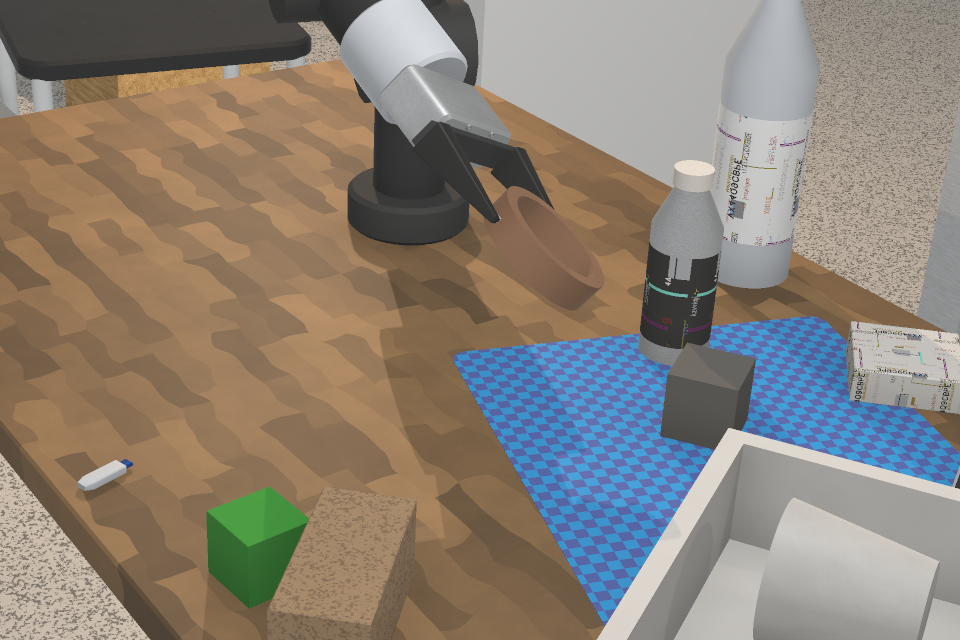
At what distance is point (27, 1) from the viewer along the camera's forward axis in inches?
100.58

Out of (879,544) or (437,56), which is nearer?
(879,544)

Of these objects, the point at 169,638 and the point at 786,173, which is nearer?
the point at 169,638

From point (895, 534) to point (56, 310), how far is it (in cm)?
66.6

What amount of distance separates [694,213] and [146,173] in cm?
57.7

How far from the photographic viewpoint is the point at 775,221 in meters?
1.348

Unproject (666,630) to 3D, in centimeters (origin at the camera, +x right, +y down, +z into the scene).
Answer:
(10.6, 17.6, 92.5)

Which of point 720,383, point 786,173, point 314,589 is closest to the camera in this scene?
point 314,589

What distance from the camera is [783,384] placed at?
1231 millimetres

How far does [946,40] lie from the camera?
162.99 inches

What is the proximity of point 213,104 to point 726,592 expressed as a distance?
909 millimetres

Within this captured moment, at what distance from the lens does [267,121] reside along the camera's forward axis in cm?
166.0

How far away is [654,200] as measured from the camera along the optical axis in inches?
60.23

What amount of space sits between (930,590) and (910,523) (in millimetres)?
92

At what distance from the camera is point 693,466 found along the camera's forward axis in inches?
44.23

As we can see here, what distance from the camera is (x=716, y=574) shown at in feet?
3.313

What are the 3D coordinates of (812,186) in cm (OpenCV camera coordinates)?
(66.1, -26.6, 324.4)
